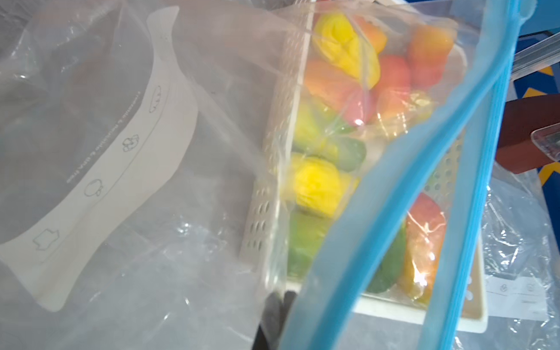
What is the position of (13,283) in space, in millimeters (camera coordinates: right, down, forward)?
(-183, 68, 209)

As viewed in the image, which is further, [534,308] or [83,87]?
[534,308]

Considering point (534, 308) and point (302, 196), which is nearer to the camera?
point (302, 196)

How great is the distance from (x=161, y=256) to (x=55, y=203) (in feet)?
0.288

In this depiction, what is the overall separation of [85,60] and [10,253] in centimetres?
15.1

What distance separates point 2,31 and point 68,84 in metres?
0.060

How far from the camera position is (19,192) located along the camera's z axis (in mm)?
217

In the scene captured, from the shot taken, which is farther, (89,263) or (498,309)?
(498,309)

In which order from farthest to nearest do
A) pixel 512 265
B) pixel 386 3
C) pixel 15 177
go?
pixel 512 265, pixel 386 3, pixel 15 177

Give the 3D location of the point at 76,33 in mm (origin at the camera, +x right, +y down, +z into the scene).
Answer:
(-182, -119, 250)

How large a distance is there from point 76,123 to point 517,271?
0.564m

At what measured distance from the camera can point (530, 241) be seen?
0.422 metres

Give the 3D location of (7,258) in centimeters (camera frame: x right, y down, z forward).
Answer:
(-18.8, 5.3, 21.0)

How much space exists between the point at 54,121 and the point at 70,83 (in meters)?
0.034

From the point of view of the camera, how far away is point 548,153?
48.5cm

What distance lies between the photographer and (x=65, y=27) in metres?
0.247

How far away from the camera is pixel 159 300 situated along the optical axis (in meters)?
0.247

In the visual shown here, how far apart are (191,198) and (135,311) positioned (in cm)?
9.1

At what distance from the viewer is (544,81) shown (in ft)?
2.150

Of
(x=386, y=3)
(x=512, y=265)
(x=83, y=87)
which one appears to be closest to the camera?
(x=83, y=87)

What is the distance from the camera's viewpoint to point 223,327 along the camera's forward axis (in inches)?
10.50

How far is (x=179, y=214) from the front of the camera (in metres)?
0.265

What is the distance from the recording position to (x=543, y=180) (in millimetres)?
661
